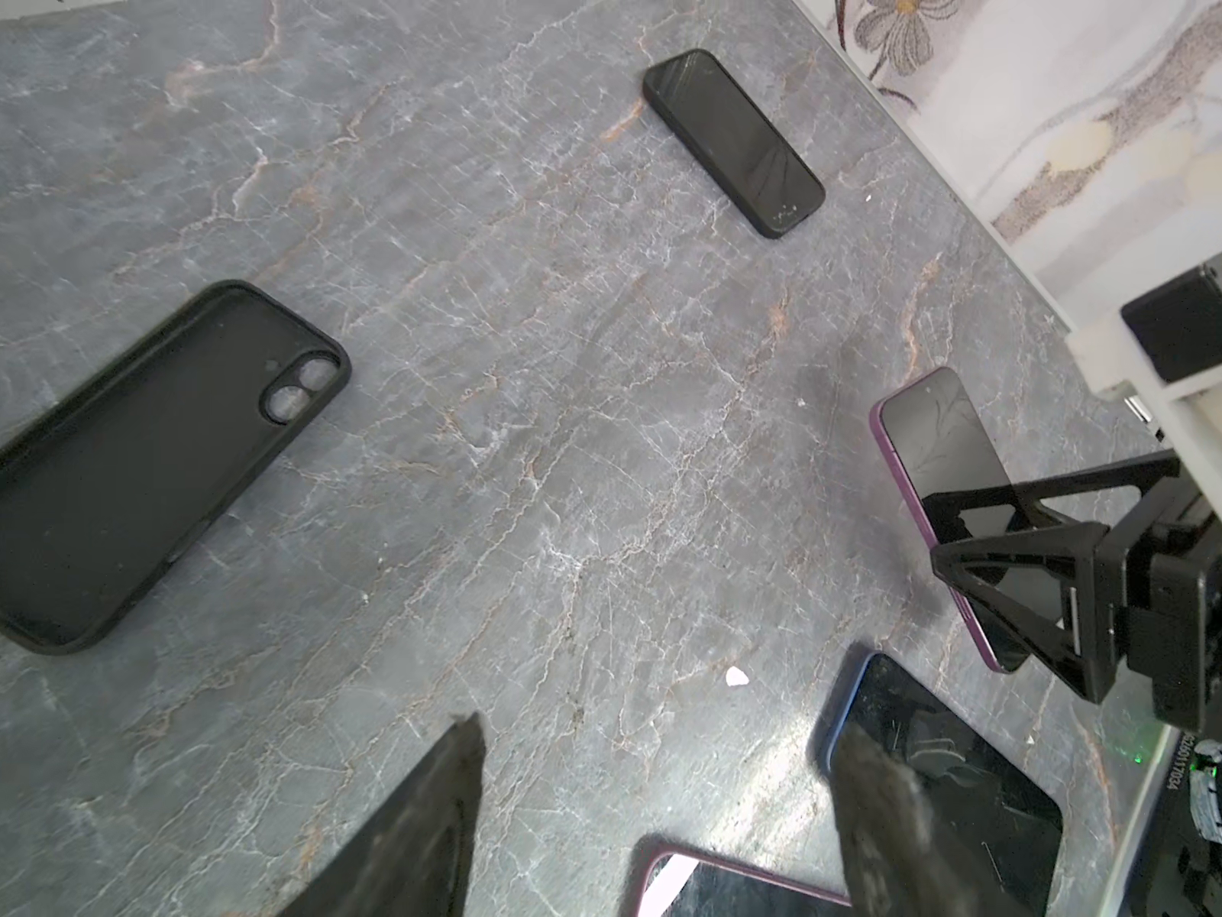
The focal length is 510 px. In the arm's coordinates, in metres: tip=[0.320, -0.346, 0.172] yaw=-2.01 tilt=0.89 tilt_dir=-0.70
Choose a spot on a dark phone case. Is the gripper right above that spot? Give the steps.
Dark phone case: at (63, 526)
Spot straight below the gripper: (547, 704)
Offset right in the image ≈ -0.194 m
Offset up in the image ≈ 0.065 m
Image right, in the arm's axes = (cos(yaw), sin(yaw)) = (cos(-2.01), sin(-2.01)) = (-0.425, -0.905)
Image up, in the arm's axes = (-sin(yaw), cos(yaw)) = (0.905, -0.425)
Move = offset right × image right + offset up × image up = -0.194 × (-0.425, -0.905) + 0.065 × (0.905, -0.425) = (0.141, 0.148) m
New position = tip + move = (0.320, -0.346) + (0.141, 0.148) = (0.461, -0.198) m
Distance to move = √(0.141² + 0.148²) = 0.204 m
Lined up (within 0.02 m)? 0.204 ≥ 0.02, so no
